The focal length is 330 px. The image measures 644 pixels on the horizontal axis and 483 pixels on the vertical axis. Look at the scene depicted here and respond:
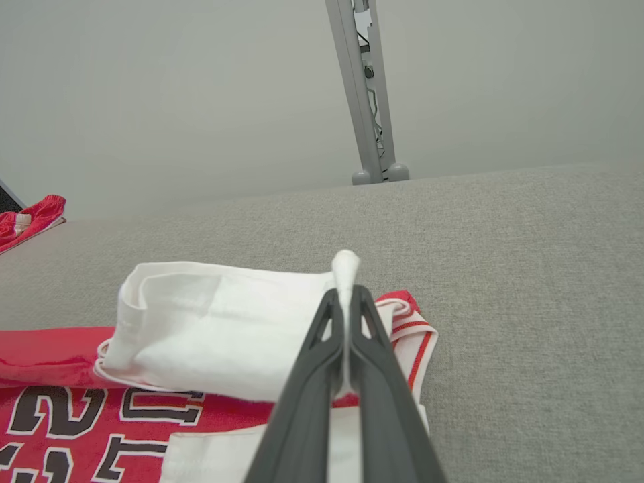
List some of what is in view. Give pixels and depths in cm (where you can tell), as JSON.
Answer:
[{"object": "grey post", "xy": [361, 95], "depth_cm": 58.5}, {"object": "white sleeve", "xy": [228, 323]}]

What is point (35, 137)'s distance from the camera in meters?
0.795

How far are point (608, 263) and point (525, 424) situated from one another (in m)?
0.132

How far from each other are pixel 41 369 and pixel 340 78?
0.552 metres

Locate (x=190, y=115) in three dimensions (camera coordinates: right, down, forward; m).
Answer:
(-0.253, -0.243, 0.674)

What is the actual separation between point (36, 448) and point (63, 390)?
0.132 ft

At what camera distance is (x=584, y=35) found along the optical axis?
44.7 centimetres

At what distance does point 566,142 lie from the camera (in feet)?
1.770

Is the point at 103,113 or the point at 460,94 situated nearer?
the point at 460,94

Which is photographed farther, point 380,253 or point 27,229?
point 27,229

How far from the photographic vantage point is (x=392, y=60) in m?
0.542

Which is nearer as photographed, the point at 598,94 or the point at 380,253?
the point at 380,253

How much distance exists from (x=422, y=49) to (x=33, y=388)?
612 mm

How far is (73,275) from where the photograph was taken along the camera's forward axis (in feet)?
1.205

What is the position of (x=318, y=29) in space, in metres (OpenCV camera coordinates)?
(-0.004, -0.325, 0.534)

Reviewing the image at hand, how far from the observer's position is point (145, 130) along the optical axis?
720 millimetres

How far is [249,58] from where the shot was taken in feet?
1.917

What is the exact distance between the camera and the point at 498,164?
0.597 metres
